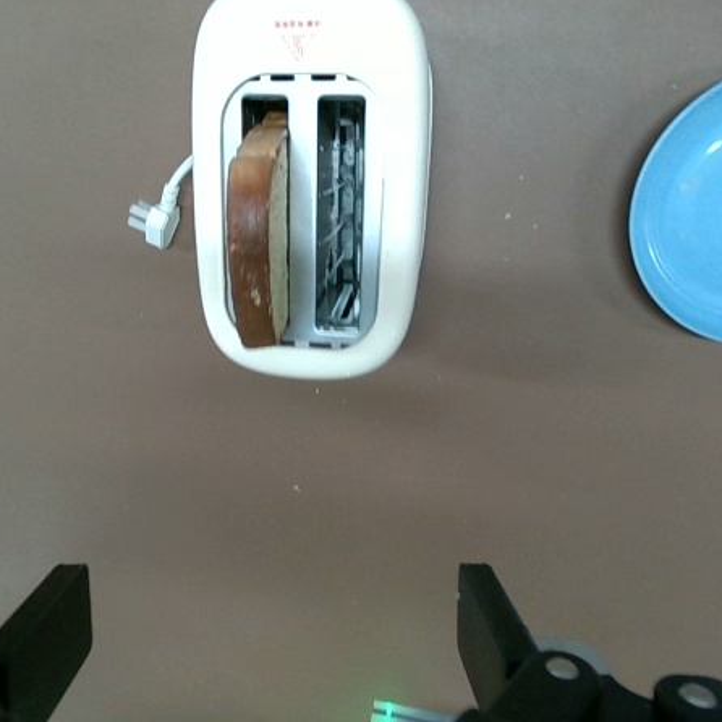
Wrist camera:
Query: what sideways move puts the gripper in line with the bread slice located at (258, 172)?
Result: left: 16 millimetres
Query: Tell me the distance from the camera to the bread slice located at (258, 172).
Result: 282 millimetres
Query: In the gripper's own frame, where vertically is the bread slice located at (258, 172) compared with the gripper's line of pointing?
Result: up: 127 millimetres
